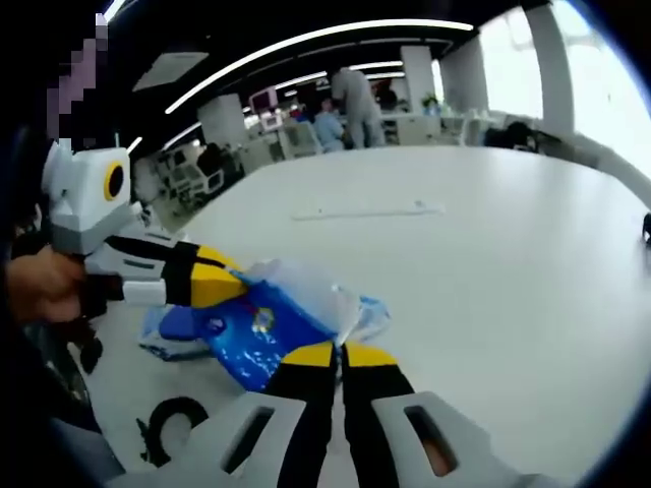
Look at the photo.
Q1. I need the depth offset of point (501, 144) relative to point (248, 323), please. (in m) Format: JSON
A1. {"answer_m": 1.43}

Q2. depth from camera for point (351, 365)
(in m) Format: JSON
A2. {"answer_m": 0.08}

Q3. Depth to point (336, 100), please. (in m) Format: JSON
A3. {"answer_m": 2.15}

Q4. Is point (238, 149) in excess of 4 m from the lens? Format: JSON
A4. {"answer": false}

